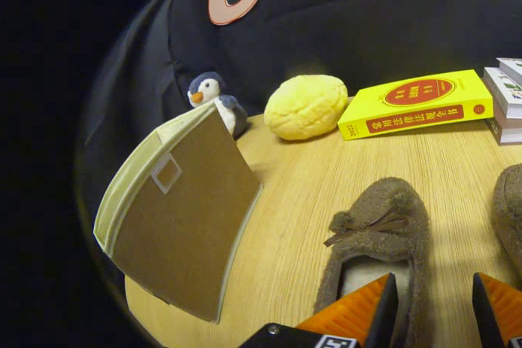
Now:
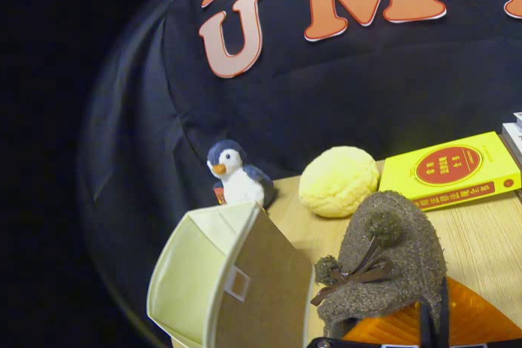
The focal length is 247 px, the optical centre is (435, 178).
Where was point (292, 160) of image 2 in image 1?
hidden
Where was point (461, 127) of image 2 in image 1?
[440, 66]
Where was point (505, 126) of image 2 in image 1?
[486, 69]
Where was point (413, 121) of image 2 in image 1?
[393, 63]
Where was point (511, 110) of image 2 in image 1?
[495, 56]
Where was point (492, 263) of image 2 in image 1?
[451, 188]
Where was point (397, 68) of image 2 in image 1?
[384, 10]
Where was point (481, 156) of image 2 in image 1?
[453, 85]
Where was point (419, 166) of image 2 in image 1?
[389, 93]
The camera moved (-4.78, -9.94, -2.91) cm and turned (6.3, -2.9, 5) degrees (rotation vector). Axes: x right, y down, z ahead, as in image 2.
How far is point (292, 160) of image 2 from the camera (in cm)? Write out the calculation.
Same point in image 1: hidden, so can't triangulate
Depth ≈ 70.5 cm
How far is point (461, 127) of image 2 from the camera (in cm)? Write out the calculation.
Same point in image 1: (440, 66)
Lens distortion: too large to triangulate
Depth ≈ 67.8 cm
